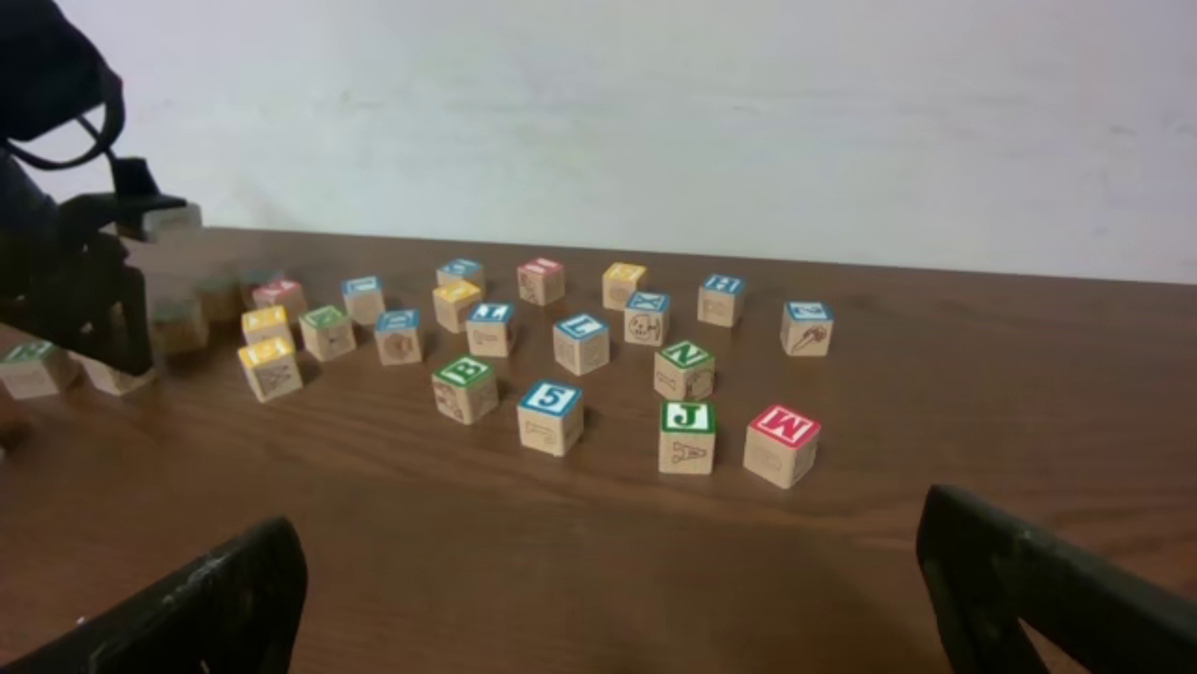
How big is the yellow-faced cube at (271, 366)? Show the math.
Physical size ≈ 4.1 cm
Endpoints: (261, 340), (282, 395)
Size in pixels = sqrt((282 - 261)^2 + (395 - 340)^2) = 59 px
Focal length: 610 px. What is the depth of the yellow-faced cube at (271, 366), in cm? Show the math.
Distance from the camera = focal length * physical size / size in pixels = 610 * 4.1 / 59 = 42.4 cm
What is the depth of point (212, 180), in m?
0.706
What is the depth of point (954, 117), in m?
0.502
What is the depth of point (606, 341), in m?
0.439
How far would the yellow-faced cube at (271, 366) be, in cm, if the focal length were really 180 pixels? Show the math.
Distance from the camera = focal length * physical size / size in pixels = 180 * 4.1 / 59 = 12.5 cm
